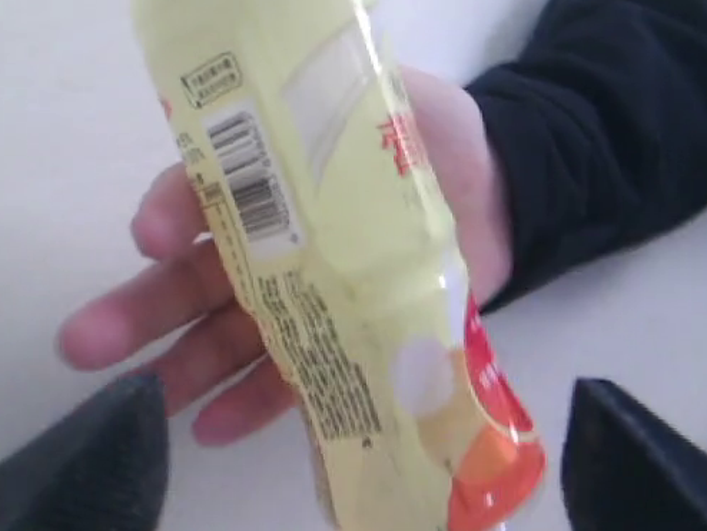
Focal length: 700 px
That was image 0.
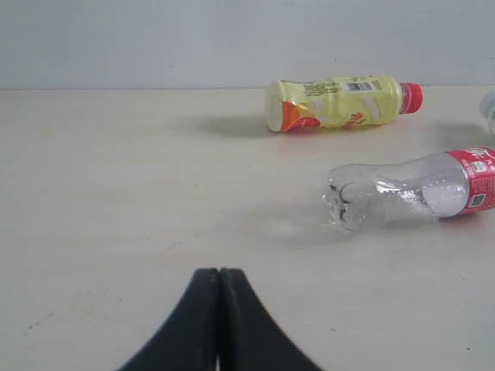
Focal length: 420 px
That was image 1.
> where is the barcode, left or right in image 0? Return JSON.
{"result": "left"}
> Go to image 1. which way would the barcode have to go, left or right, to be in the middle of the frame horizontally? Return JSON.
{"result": "left"}
